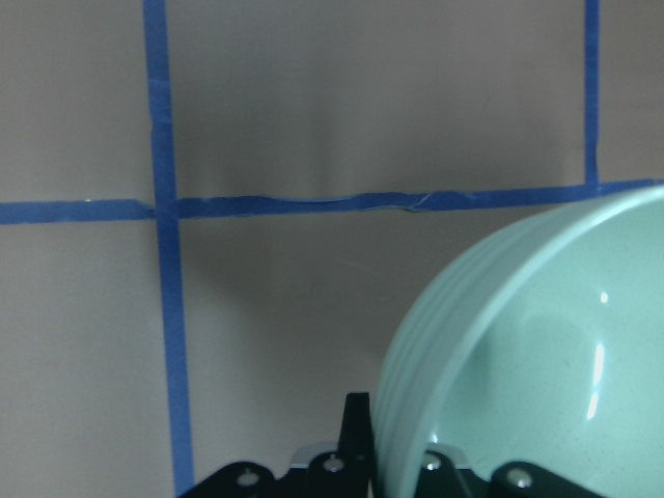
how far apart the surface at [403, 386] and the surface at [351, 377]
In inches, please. 5.4 inches
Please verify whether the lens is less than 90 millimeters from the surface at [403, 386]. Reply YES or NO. NO
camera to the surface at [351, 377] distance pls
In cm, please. 25.6 centimeters
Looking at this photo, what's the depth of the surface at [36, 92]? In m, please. 0.211 meters
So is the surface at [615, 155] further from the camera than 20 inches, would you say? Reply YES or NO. NO
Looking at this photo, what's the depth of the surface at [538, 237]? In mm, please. 124 millimeters
